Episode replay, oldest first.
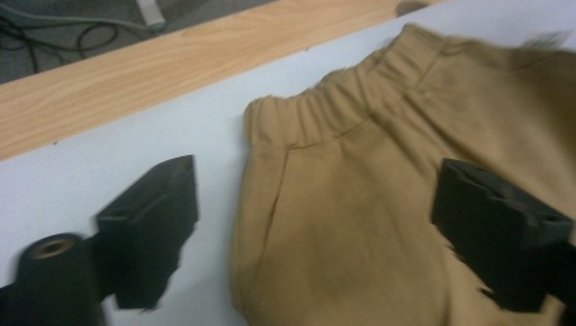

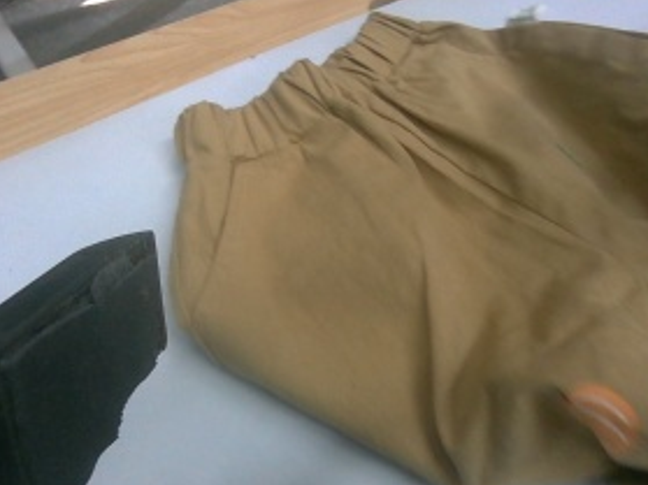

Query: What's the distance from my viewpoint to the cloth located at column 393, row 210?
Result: around 0.233 m
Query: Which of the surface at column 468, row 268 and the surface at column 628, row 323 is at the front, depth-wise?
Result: the surface at column 628, row 323
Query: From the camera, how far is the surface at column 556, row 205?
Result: around 0.231 m
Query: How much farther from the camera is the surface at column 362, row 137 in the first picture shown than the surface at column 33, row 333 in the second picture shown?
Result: 0.132 m
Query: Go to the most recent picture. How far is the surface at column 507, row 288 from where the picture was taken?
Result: around 0.209 m
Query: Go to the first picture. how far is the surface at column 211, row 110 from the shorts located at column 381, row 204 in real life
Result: around 0.135 m
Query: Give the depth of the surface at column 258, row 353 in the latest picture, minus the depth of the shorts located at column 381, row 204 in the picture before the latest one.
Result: 0.036 m
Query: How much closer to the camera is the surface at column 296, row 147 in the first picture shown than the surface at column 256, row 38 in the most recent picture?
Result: 0.193 m
